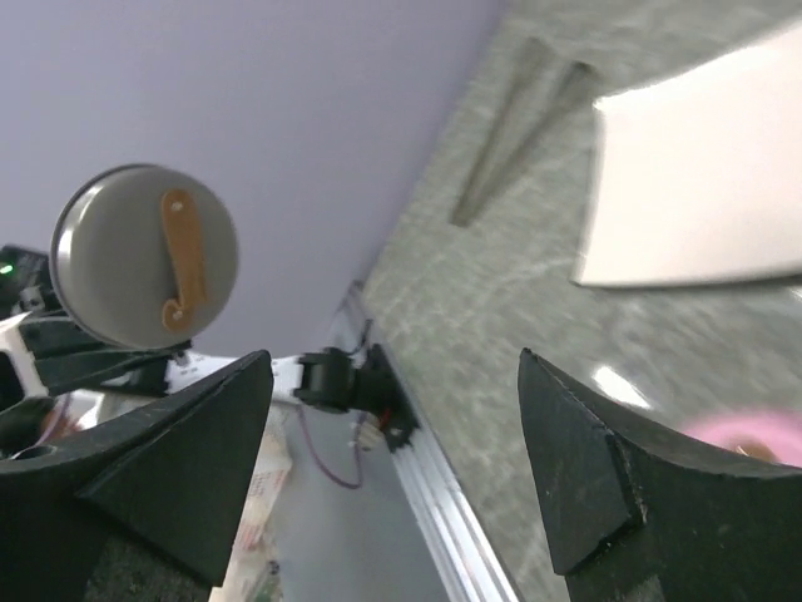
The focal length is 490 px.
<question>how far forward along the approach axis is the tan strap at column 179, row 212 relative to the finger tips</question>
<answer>approx. 5.6 inches</answer>
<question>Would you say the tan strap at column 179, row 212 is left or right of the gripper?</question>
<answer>left</answer>
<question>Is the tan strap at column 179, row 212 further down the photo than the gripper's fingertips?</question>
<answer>no</answer>
